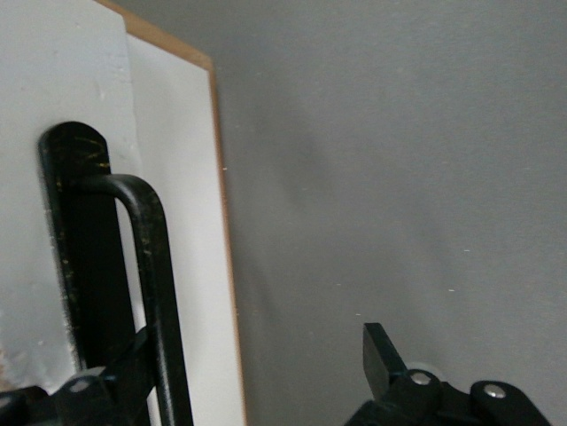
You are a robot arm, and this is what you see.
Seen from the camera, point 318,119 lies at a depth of 26.1 centimetres.
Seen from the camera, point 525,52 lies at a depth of 21.6 centimetres.
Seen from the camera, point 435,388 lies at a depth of 10.1 centimetres.
